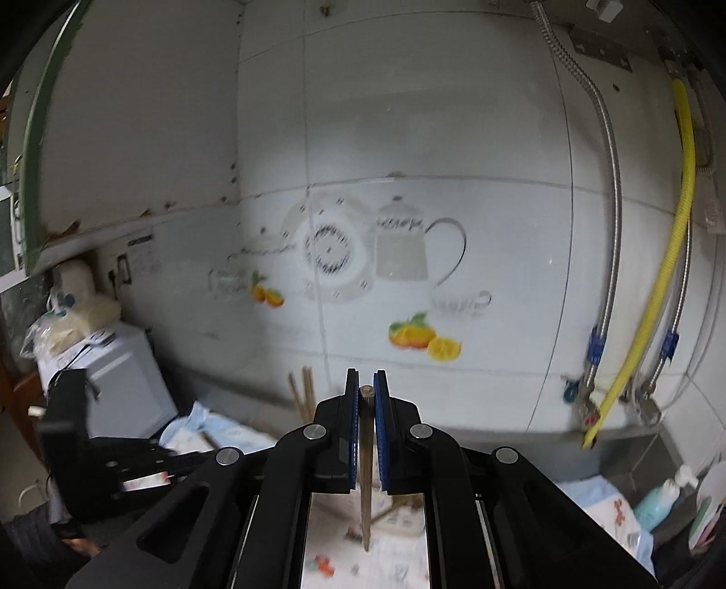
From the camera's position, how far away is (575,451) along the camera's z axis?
31.6 centimetres

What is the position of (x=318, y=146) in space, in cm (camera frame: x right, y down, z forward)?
(-5.6, -20.8, 31.3)

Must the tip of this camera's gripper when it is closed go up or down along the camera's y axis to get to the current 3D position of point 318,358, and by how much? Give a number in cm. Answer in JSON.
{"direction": "down", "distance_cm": 4.3}

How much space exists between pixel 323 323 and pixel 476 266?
227 mm

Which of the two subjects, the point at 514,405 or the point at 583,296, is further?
the point at 514,405

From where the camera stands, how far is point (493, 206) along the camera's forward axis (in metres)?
0.276

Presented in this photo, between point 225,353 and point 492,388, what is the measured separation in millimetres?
490

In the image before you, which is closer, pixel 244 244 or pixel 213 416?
pixel 244 244

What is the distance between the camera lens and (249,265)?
0.413 m

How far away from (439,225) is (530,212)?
0.366 feet

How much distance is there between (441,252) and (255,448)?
19.93 inches

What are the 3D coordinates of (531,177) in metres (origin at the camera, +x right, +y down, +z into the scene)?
(0.191, -0.148, 0.248)

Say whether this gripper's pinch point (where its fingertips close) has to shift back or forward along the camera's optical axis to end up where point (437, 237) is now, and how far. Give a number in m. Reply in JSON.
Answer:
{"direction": "forward", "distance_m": 0.182}

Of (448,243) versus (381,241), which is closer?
(448,243)

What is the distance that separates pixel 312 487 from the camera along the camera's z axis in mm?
66

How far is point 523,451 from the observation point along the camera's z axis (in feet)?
1.140

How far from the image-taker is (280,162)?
13.22 inches

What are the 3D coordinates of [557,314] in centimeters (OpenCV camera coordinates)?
(24.7, 0.8, 29.0)

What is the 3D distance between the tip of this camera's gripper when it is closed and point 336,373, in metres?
0.314

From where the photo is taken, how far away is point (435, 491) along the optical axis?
0.182 feet

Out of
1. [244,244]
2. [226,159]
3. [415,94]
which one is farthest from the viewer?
[244,244]

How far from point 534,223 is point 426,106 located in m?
0.185

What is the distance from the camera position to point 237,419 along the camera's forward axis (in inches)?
21.36

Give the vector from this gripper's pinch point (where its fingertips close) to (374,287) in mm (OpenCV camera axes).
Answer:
(14, -64, 231)

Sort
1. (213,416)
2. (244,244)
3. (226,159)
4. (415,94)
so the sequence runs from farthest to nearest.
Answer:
(213,416), (244,244), (226,159), (415,94)

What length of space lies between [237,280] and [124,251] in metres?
0.471

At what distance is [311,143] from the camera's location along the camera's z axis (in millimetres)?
314
